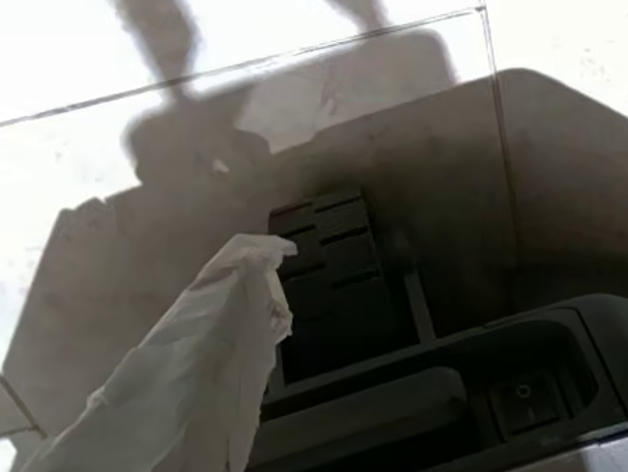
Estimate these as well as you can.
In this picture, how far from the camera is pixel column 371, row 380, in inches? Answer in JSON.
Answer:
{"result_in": 15.0}
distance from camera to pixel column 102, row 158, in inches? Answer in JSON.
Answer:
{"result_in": 21.6}
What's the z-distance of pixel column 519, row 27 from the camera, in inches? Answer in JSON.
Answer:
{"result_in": 20.8}
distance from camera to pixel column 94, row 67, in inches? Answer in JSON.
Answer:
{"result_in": 20.4}
